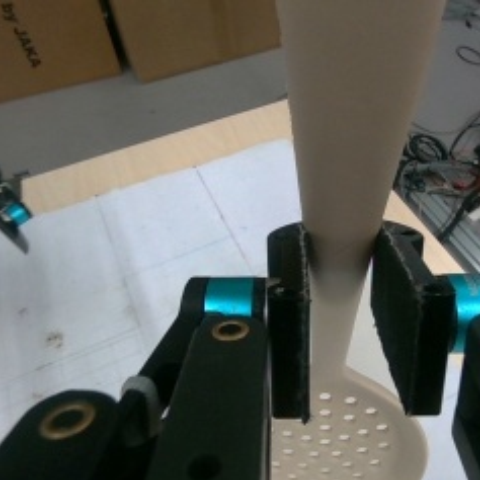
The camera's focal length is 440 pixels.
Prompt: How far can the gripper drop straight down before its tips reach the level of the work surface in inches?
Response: The tips are 11.5 inches up.

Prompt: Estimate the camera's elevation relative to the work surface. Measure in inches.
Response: The camera is at 15.1 inches.

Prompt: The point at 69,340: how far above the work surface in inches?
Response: It's 0.0 inches up.

